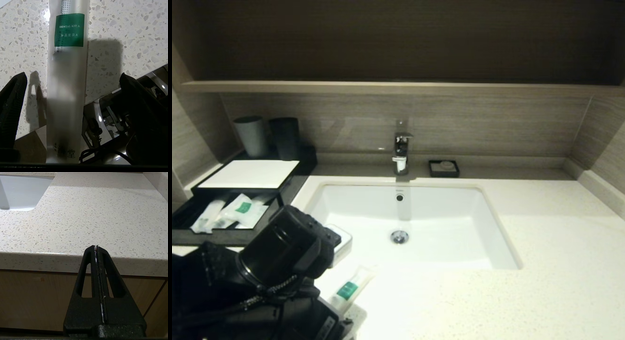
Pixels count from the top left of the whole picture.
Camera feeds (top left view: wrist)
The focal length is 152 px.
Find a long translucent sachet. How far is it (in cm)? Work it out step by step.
Pixel: (67, 70)
Edges: (47, 80), (85, 81)
Apparent size = sqrt((85 - 47)^2 + (81 - 80)^2) = 38 px
Real size ≈ 3.7 cm
Depth = focal length * real size / apparent size = 152 * 3.7 / 38 = 14.8 cm
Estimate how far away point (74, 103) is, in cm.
13.4
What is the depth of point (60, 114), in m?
0.133
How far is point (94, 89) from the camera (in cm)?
15.3
